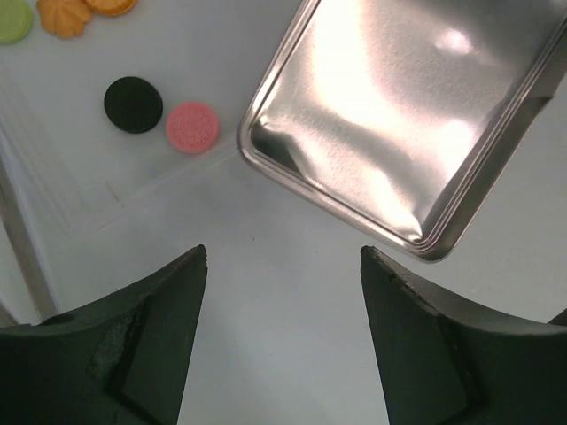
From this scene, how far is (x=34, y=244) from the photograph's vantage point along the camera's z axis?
0.28 m

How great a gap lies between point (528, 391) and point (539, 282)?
32.8 centimetres

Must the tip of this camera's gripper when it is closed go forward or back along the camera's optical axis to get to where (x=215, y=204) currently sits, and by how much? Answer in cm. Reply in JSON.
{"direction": "forward", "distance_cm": 14.7}

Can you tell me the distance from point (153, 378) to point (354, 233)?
0.763 ft

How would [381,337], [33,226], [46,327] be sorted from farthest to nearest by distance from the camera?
[33,226], [381,337], [46,327]

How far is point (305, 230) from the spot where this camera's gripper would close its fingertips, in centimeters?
15.2

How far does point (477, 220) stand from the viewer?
1.025ft

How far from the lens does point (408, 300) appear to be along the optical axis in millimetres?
93

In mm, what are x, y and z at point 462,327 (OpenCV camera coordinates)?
(34, 22, 67)

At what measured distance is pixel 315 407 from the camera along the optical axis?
0.962 ft

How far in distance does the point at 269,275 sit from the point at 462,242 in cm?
17.6

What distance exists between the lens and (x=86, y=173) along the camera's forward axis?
0.29 metres

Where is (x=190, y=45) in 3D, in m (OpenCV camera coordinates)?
(-0.084, -0.150, 0.303)

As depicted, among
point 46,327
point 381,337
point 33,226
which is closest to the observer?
point 46,327

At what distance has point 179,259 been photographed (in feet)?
0.42

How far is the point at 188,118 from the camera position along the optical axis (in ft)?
0.96

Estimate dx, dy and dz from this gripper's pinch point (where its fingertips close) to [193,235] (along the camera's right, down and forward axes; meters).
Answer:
(-0.077, 0.000, 0.144)

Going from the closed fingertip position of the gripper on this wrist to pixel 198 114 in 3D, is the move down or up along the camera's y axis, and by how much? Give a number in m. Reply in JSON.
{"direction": "up", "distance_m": 0.103}

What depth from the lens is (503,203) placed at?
31.5 centimetres

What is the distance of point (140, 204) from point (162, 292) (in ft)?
0.70

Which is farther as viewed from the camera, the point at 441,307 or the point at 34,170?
the point at 34,170

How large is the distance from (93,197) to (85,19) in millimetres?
152

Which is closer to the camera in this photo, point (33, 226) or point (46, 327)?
point (46, 327)

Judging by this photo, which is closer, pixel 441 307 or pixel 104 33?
pixel 441 307

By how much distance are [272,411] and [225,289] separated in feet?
0.36

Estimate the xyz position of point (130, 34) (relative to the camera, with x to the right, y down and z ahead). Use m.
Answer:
(-0.136, -0.159, 0.300)

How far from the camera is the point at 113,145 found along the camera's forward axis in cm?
29.3
